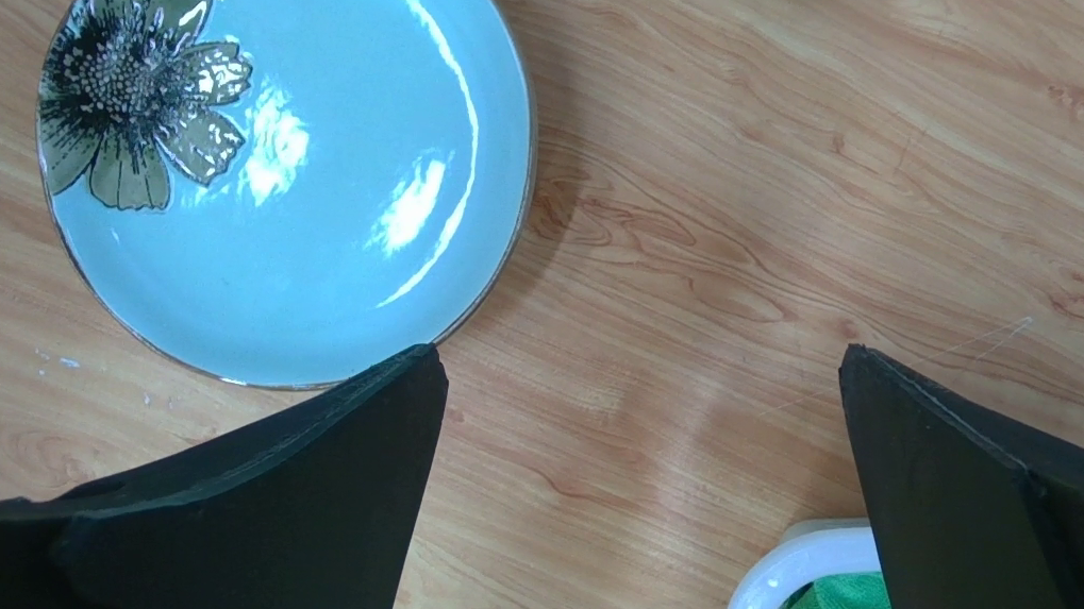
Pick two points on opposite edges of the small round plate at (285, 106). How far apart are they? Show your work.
True size ≈ 19.6 cm
Edges: (38, 145), (533, 145)
Size in the image = 533 - 38 = 495 px
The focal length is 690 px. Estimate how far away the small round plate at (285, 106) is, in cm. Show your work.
Depth = focal length * true size / size in the image = 690 * 19.6 / 495 = 27.3 cm
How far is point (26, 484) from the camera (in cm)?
31.3
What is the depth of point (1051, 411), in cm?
31.3
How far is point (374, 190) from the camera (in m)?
0.286
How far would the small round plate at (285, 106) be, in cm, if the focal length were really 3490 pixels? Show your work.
Depth = focal length * true size / size in the image = 3490 * 19.6 / 495 = 138.2 cm
